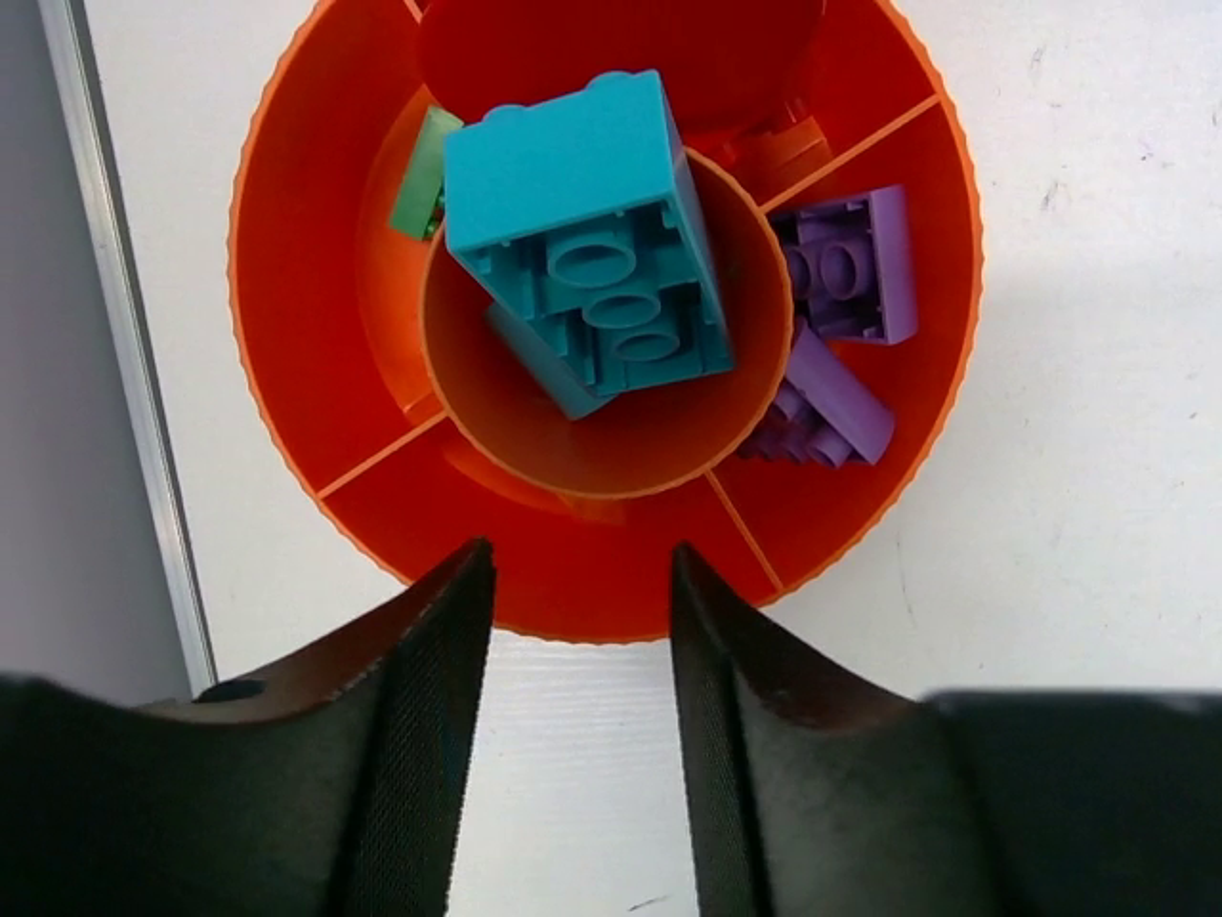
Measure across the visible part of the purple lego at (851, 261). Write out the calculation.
Actual span ≈ 3.0 cm
Edge pixels: (837, 201), (870, 340)
Span in the image = √((870 − 837)² + (340 − 201)²) = 143 px
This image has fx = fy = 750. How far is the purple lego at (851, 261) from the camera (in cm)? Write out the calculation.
Depth = focal length × actual span ÷ span in the image = 750 × 3.0 ÷ 143 = 15.7 cm
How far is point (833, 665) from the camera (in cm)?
8.6
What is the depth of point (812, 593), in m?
0.26
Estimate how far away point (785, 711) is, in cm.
6.7
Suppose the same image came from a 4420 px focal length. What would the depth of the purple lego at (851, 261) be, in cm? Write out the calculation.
Depth = focal length × actual span ÷ span in the image = 4420 × 3.0 ÷ 143 = 92.7 cm
